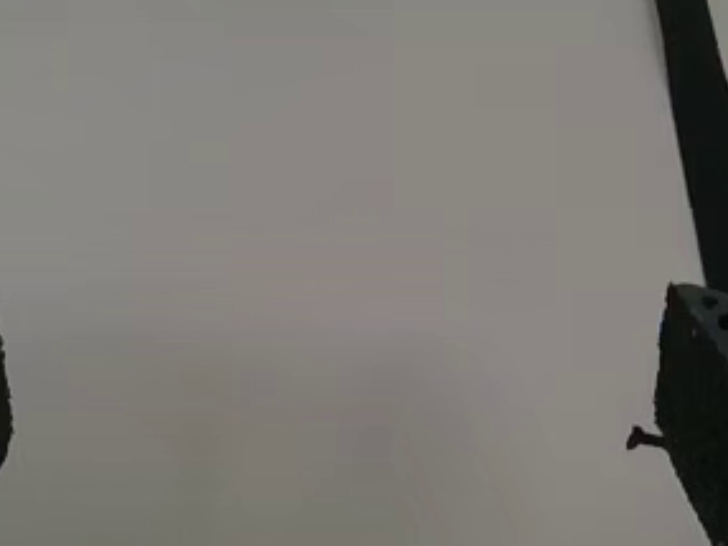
> how far between point (181, 326) and point (556, 410)
Use cm. Round it.
around 13 cm
> Measure the straight-line distance from point (554, 295) to point (648, 52). Use cm. Round it.
around 14 cm
> How far is point (554, 295) from where the picture was taken (cm)? Round it.
around 34 cm
> Please verify whether the lens is less than 21 cm from point (556, 410).
no
> Point (181, 326) closer than point (648, 52)?
yes
> is point (592, 179) behind point (389, 458) depth-wise
yes
